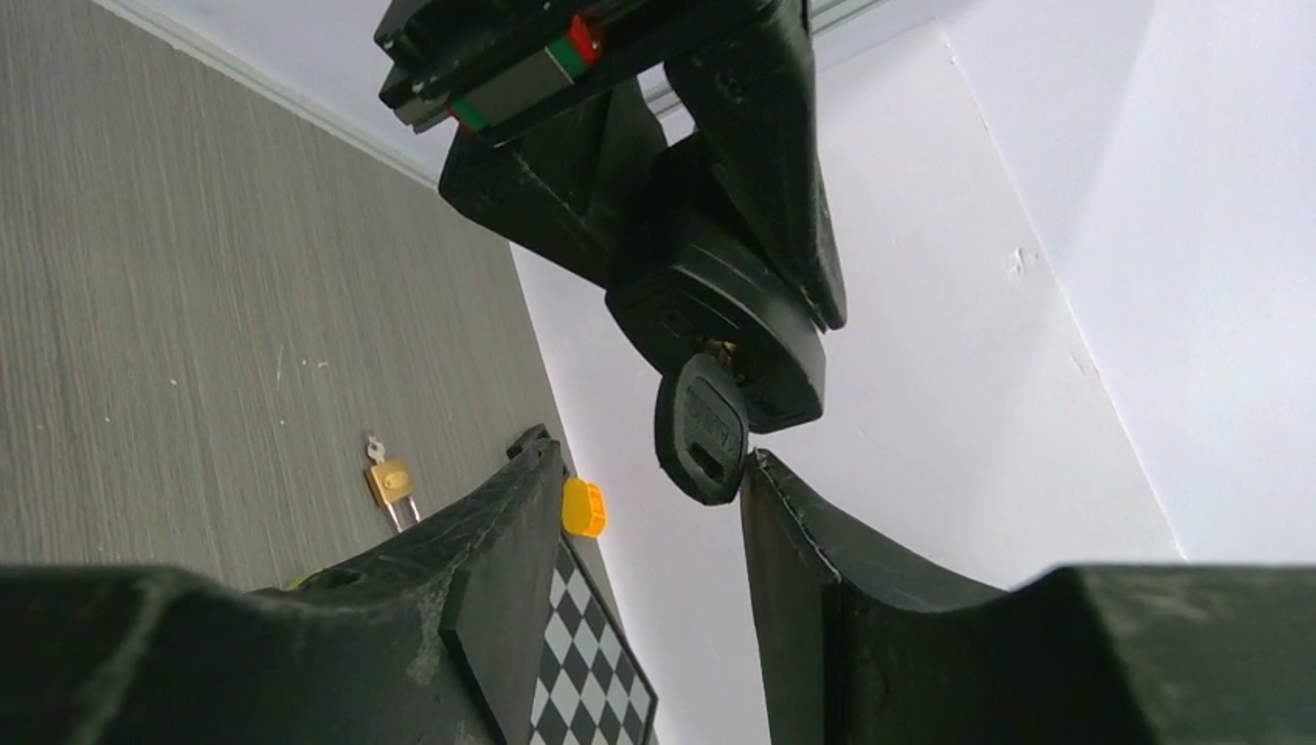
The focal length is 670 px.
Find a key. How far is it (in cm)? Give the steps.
Position in the image: (700, 419)
Endpoints: (701, 353), (701, 503)
Span in the image = 503 - 353 = 150 px
Real span: about 2.9 cm
Depth = focal length * real span / span in the image = 670 * 2.9 / 150 = 13.0 cm
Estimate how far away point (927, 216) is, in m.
0.76
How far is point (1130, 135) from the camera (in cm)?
71.4
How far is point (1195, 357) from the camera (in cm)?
67.6
